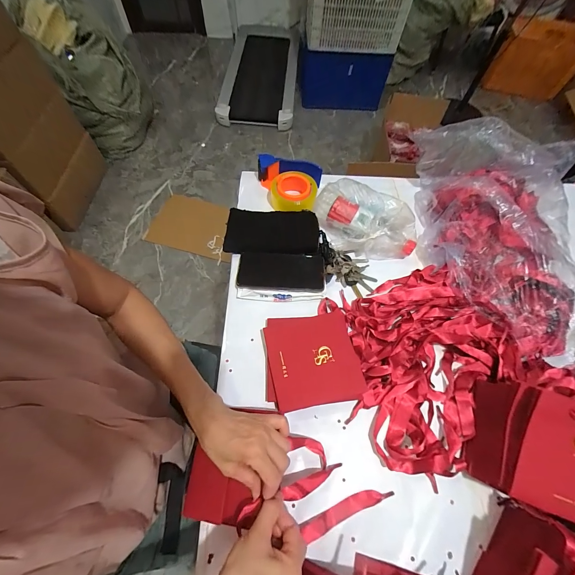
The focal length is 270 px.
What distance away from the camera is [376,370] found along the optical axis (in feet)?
1.455

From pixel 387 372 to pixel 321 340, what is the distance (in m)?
0.114

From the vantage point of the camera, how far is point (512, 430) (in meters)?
0.360

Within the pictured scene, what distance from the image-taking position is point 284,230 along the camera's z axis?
1.927 ft

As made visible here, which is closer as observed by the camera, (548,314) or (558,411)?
(558,411)

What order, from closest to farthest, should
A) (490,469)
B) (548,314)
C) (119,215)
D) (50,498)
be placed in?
(50,498), (490,469), (548,314), (119,215)

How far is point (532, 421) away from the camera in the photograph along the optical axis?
0.343 metres

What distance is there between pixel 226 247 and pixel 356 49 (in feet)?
5.949

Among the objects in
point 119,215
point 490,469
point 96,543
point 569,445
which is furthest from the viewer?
point 119,215

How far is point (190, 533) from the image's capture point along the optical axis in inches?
16.99

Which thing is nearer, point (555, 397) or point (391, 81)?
point (555, 397)

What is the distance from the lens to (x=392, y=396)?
0.443 metres

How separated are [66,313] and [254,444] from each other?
9.50 inches

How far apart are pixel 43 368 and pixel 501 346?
2.022ft

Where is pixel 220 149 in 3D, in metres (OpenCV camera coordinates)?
(-0.458, -0.942, 1.865)

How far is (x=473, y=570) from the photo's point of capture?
35.7 centimetres

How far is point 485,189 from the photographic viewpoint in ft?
1.790

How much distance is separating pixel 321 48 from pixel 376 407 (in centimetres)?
205.9

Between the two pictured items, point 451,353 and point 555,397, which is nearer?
point 555,397

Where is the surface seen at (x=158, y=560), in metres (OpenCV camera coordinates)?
(-0.201, 0.426, 0.425)

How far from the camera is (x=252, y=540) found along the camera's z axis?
28.9 centimetres

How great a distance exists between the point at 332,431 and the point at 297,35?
2.811m

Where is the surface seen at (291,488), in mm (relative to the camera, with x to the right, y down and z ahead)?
(5, 263, 358)
